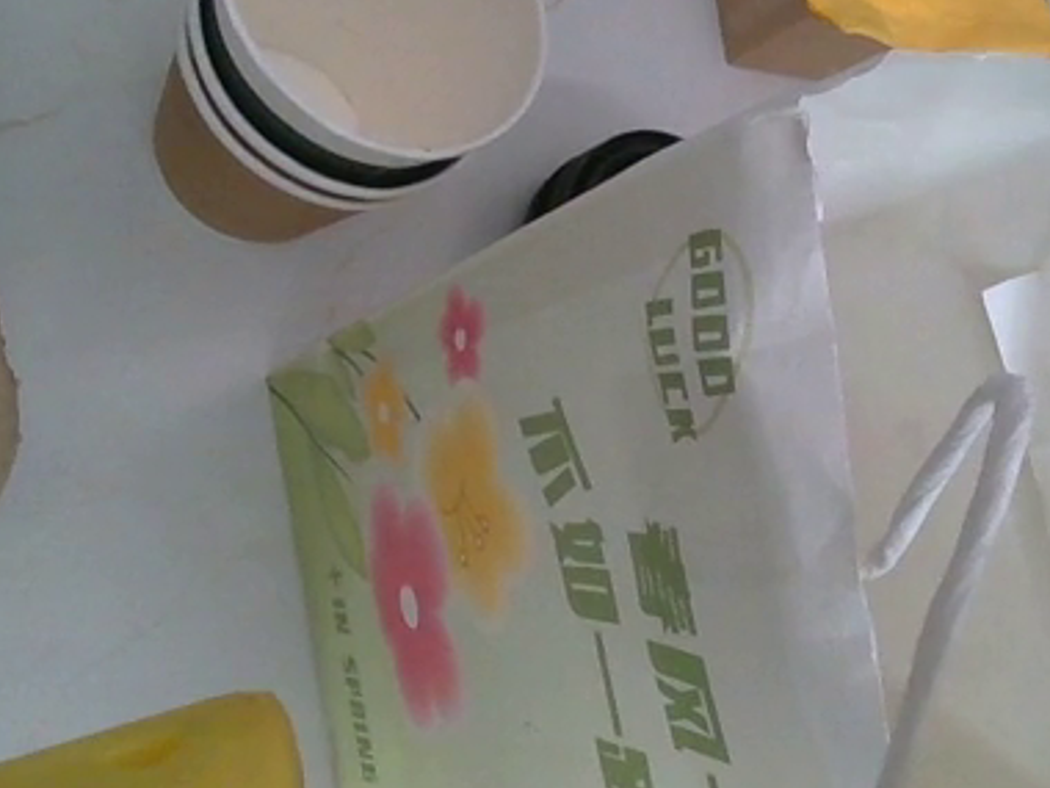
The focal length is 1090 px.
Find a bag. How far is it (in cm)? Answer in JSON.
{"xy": [598, 476], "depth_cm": 20.4}
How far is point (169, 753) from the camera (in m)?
0.079
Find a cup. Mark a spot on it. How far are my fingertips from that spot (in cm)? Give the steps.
Where the fingertips would meet: pixel (694, 748), depth ≈ 9.4 cm
Cup: pixel (363, 29), depth ≈ 34.7 cm
Forward = object depth - fingertip depth = 34.7 - 9.4 = 25.3 cm
Right of the fingertips ≈ -10.2 cm
Down from the fingertips ≈ -13.6 cm
Straight-line distance = sqrt(forward^2 + right^2 + down^2) = sqrt(25.3^2 + (-10.2)^2 + (-13.6)^2) = 30.5 cm
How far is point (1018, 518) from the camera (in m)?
0.269
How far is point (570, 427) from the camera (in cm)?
21.0
